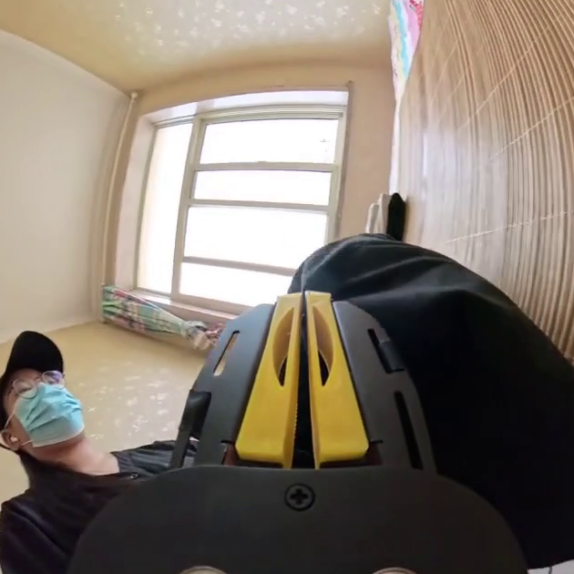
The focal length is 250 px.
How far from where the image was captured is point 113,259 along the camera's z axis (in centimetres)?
219.0

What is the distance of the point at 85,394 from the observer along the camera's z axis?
1.148m

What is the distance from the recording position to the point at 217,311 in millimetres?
2090

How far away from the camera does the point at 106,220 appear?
84.84 inches

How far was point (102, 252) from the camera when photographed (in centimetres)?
217.3

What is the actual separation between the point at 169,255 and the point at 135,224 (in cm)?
55.1

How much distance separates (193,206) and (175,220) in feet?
0.798

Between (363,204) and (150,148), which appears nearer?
(363,204)

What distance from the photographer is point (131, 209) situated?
2258mm

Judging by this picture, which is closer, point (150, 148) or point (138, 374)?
point (138, 374)

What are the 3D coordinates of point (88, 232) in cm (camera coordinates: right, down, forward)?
(-197.2, -56.2, 208.4)

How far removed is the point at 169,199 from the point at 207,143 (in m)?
0.637

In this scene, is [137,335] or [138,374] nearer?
[138,374]

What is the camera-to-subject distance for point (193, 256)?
2204 millimetres

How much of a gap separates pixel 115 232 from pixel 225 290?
1.290 m

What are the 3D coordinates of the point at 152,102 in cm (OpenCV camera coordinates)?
(-131.6, -179.8, 193.2)

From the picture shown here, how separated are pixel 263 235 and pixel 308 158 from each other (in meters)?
0.696

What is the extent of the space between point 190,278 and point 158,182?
41.55 inches

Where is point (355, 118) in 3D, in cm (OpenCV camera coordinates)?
(46.5, -118.1, 153.6)

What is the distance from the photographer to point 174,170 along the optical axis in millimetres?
2226

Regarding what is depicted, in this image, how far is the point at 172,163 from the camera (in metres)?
2.225
